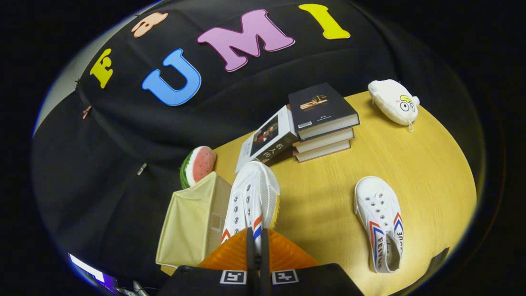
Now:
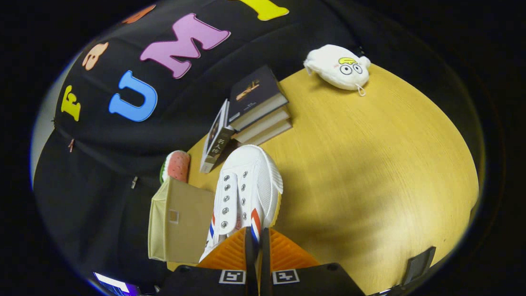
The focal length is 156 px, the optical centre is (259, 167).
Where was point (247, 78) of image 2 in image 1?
[307, 90]
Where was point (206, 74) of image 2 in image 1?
[258, 76]
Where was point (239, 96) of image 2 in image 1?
[304, 106]
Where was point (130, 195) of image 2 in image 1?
[133, 182]
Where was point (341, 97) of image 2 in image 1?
[393, 129]
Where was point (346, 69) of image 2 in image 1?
[405, 106]
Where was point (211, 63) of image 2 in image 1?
[267, 66]
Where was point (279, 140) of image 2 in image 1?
[336, 157]
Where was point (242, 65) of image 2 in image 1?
[297, 76]
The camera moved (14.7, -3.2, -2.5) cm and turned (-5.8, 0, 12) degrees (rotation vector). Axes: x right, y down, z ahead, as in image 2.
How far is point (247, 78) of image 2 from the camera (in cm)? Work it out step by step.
Same point in image 1: (307, 90)
Lens distortion: too large to triangulate
Estimated depth ~ 49.9 cm
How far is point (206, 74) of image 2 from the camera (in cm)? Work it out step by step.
Same point in image 1: (258, 76)
Lens distortion: too large to triangulate
Estimated depth ~ 58.9 cm
